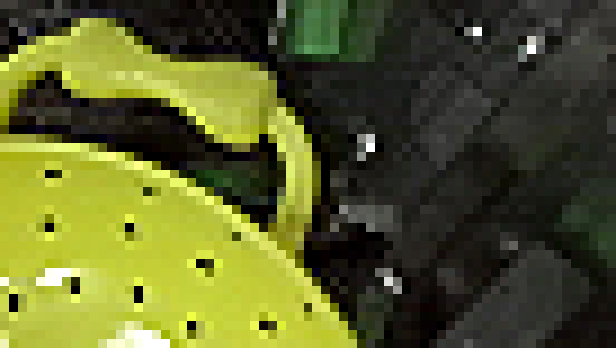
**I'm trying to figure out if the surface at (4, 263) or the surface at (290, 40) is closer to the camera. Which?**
the surface at (4, 263)

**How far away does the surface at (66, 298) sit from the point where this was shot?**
18.7 centimetres

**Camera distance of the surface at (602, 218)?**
24.0 centimetres

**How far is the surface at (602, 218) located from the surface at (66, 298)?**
15.3 centimetres

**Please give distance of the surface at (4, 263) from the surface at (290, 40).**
32.9 centimetres

